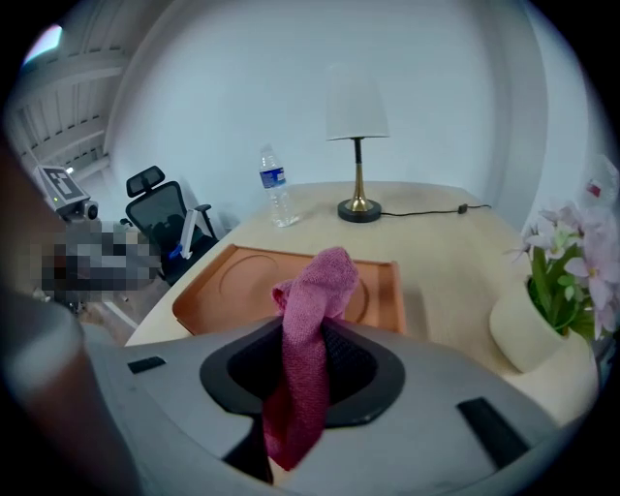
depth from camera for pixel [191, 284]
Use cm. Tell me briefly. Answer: Approximately 16 cm.
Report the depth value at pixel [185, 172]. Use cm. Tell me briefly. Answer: About 104 cm.
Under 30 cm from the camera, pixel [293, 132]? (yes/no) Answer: no
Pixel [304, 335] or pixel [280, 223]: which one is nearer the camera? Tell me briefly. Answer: That's pixel [304, 335].
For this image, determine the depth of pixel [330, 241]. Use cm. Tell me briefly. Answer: About 33 cm.
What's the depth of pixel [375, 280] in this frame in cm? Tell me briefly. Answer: Looks like 14 cm.
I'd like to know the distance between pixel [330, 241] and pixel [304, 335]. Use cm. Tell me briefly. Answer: Estimated: 26 cm.
